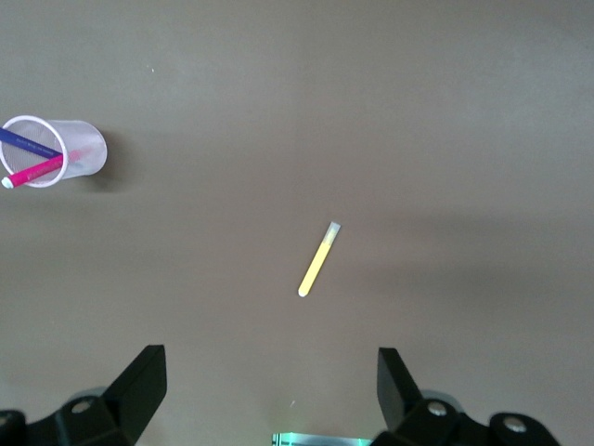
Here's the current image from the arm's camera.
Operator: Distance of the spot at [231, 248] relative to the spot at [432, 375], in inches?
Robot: 16.1 in
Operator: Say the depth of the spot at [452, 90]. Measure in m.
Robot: 0.505 m
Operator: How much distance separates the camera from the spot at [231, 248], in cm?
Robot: 58.0 cm
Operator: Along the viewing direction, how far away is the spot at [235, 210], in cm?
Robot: 56.4 cm
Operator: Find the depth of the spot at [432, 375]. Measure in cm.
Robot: 61.9 cm
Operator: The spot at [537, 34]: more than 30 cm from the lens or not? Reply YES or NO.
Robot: YES
